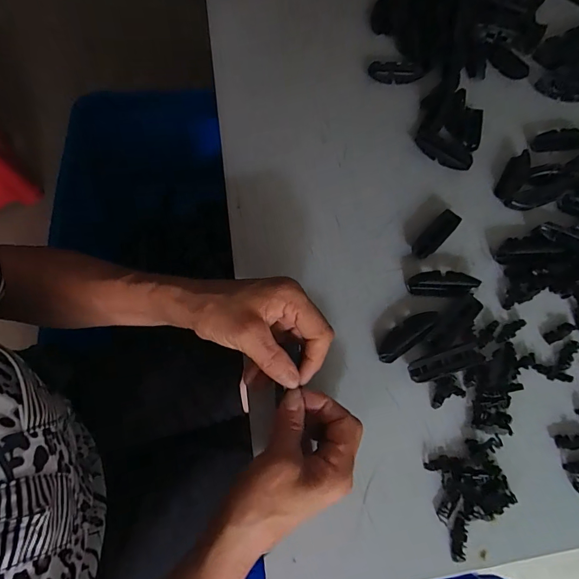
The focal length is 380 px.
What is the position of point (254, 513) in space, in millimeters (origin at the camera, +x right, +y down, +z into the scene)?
(-21, 138, 239)

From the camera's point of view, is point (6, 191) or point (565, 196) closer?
point (565, 196)

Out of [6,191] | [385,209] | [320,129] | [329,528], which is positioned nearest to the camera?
[329,528]

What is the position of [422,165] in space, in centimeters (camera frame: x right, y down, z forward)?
(16.1, -15.0, 46.0)

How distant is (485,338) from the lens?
1.245 ft

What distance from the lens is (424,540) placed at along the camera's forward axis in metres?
0.31

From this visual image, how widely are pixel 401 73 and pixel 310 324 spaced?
0.41 meters

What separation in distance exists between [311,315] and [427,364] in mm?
140

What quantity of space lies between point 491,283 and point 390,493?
23.5 cm

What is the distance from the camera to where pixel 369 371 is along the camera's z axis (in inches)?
14.35

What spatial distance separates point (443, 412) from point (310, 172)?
29.6 cm

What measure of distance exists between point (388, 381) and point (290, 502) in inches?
6.20

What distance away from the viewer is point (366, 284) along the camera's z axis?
40.1 centimetres

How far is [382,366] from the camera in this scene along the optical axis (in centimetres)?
36.6

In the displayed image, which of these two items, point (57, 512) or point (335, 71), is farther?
point (335, 71)

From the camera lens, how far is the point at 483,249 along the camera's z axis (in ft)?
1.39

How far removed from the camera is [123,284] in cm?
30.6

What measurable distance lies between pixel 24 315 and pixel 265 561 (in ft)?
0.99

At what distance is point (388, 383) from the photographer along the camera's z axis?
36.2cm

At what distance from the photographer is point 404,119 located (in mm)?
486

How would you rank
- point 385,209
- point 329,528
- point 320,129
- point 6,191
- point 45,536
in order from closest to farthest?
point 45,536 → point 329,528 → point 385,209 → point 320,129 → point 6,191

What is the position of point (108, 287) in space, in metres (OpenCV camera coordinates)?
(-0.145, -0.001, 0.311)

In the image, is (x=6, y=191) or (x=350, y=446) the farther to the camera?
(x=6, y=191)
